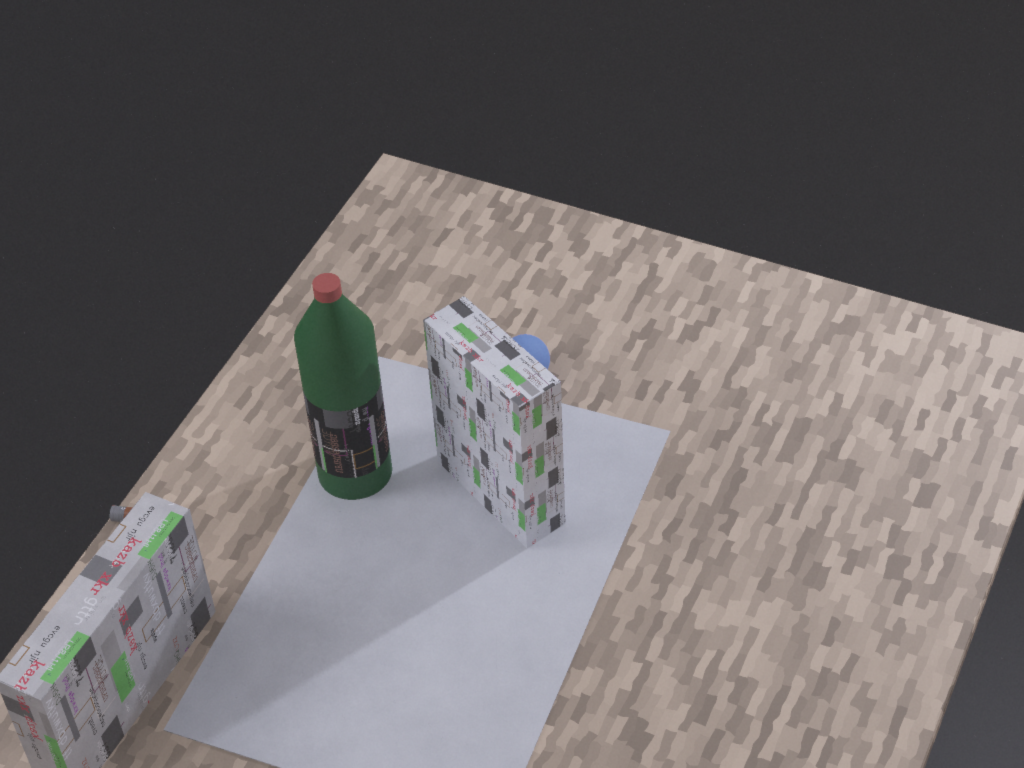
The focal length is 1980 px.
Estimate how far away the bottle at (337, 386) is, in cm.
218.3
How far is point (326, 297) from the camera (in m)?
2.10
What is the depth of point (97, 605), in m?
1.99
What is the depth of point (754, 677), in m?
2.12
